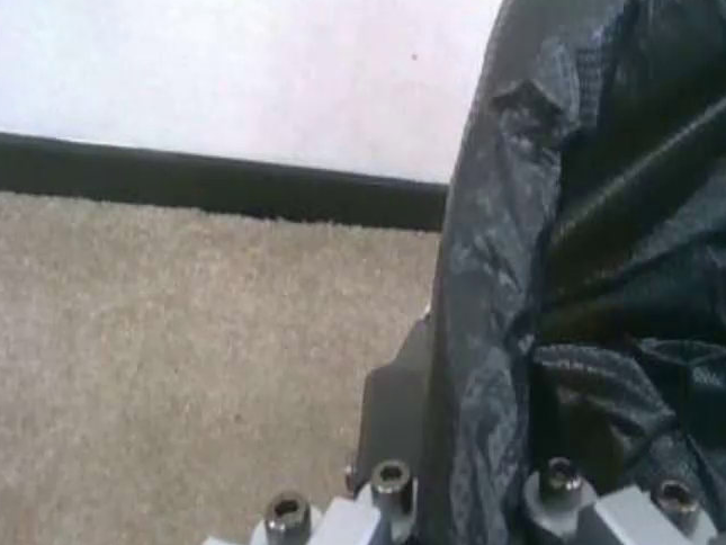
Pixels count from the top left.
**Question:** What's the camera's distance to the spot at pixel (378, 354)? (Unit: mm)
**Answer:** 564 millimeters

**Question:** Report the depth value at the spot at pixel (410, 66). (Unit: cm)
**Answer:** 52.9 centimeters

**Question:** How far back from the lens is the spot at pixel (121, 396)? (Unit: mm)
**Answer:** 502 millimeters

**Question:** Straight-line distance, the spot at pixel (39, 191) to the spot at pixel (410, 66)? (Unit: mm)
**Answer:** 397 millimeters

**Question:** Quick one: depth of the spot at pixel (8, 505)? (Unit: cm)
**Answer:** 44.1 centimeters

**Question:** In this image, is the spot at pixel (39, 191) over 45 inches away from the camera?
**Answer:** no

